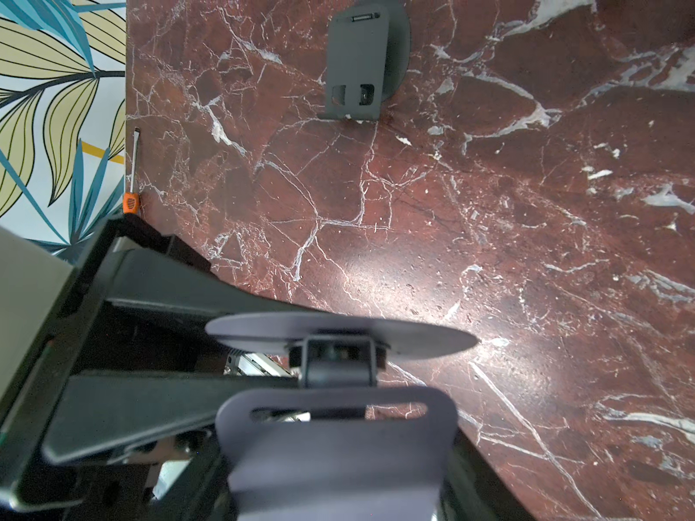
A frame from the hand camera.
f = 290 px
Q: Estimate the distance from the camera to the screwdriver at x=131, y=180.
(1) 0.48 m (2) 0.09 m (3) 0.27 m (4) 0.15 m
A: (1)
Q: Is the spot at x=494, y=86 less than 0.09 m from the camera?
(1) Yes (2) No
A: (2)
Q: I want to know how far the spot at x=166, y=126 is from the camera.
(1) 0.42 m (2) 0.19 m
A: (1)
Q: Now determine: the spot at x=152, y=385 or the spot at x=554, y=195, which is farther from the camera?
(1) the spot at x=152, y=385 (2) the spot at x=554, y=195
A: (2)
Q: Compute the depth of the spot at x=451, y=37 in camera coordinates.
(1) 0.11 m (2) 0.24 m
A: (2)
